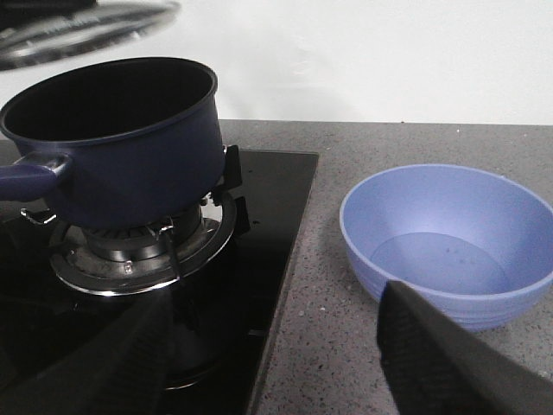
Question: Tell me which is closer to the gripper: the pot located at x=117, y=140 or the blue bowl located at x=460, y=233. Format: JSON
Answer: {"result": "pot"}

